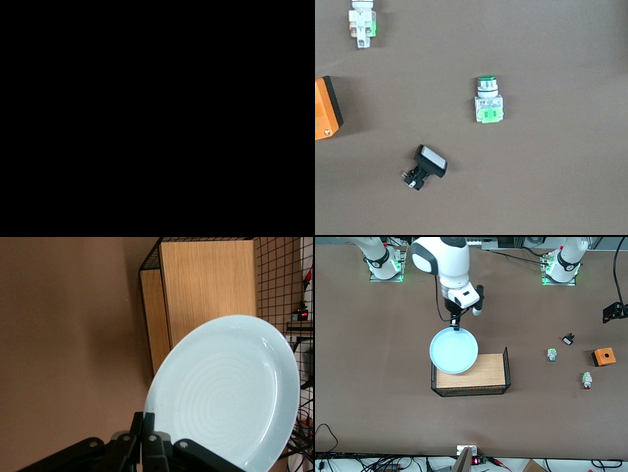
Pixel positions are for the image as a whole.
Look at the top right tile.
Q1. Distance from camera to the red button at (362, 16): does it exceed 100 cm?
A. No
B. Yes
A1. A. No

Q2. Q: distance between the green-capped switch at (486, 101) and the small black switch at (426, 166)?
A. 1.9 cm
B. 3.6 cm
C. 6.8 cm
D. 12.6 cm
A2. D. 12.6 cm

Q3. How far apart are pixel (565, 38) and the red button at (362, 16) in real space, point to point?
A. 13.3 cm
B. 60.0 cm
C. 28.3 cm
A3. C. 28.3 cm

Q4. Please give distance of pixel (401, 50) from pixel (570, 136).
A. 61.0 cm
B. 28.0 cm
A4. B. 28.0 cm

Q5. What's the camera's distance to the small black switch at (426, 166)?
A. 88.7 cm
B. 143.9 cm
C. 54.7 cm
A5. C. 54.7 cm

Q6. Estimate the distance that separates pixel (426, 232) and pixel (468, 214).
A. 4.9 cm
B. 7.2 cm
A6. B. 7.2 cm

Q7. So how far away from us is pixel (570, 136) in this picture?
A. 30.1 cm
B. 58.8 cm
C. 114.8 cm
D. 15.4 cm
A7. B. 58.8 cm

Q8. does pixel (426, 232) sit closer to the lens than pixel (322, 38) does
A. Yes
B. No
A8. B. No

